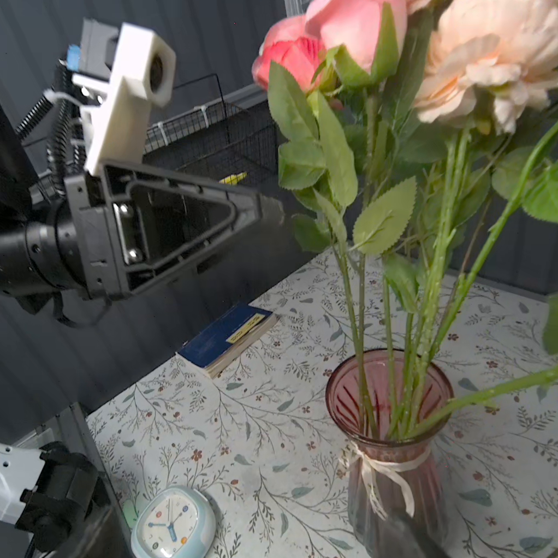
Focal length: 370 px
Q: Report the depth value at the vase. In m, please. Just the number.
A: 0.294
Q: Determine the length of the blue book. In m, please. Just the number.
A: 0.180
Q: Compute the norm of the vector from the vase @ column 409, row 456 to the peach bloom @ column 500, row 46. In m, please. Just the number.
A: 0.255
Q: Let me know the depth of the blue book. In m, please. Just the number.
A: 0.742
